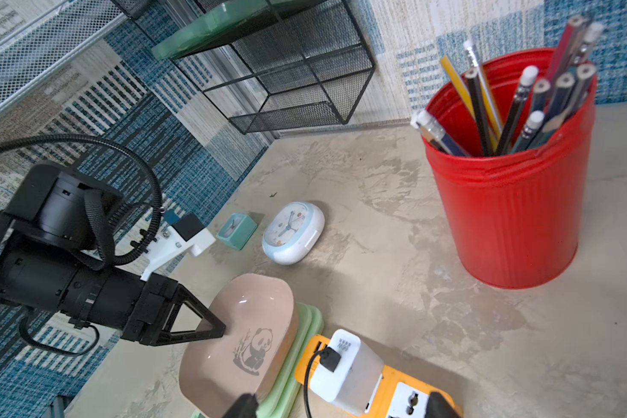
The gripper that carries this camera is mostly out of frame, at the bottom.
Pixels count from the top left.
sideways alignment to the white clock (centimeters)	left by 7.7
TCP approach offset of the white clock (centimeters)	34.5
